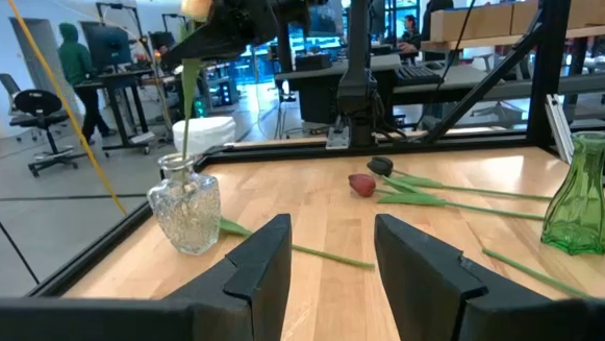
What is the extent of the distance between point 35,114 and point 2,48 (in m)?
1.411

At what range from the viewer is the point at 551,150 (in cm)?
66.7

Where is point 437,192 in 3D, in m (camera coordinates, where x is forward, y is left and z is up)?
(0.548, -0.221, -0.036)

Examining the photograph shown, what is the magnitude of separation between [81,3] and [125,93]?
1.367 m

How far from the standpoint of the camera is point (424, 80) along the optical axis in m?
1.236

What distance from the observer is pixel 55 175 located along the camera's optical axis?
396.6 centimetres

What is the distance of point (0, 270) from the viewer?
2143 mm

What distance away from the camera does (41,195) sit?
3.419m

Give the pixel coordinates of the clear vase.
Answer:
(183, 204)

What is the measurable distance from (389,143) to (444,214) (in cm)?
32.2

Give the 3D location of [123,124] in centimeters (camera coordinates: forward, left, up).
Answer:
(455.7, 241.3, 61.6)

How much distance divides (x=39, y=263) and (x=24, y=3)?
3.730 meters

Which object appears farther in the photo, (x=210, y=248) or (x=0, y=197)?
(x=0, y=197)

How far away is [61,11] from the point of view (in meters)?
4.441

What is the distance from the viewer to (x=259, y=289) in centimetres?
6.3

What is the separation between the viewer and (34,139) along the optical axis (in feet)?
17.106

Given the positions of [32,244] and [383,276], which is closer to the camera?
[383,276]

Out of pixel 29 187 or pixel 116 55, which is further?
pixel 116 55
